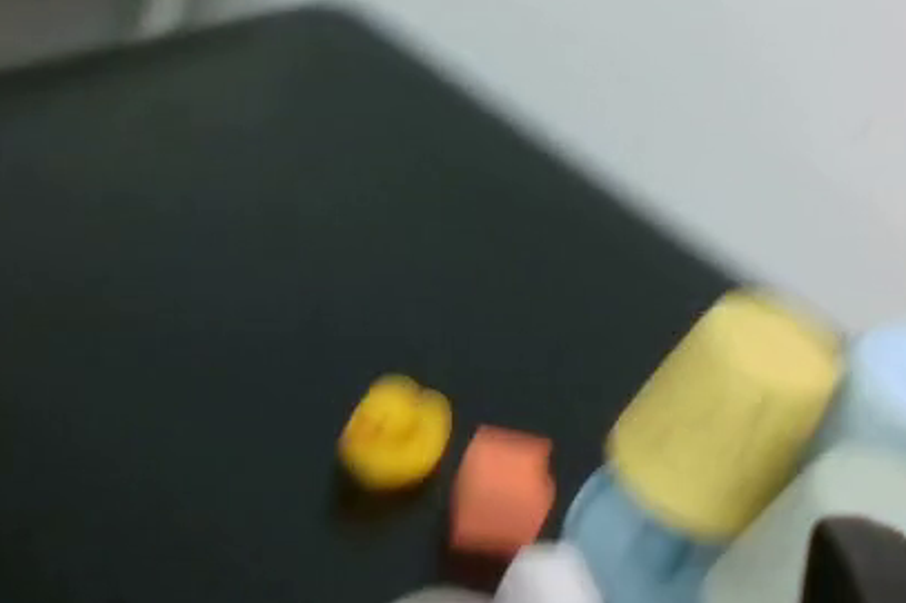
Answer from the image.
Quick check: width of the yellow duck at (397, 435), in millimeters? Around 43 mm across.
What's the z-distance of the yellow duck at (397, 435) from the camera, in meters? Around 0.582 m.
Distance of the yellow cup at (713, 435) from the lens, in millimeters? The yellow cup at (713, 435) sits about 524 mm away.
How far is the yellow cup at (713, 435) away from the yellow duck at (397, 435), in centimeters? About 13.4 cm, straight-line.
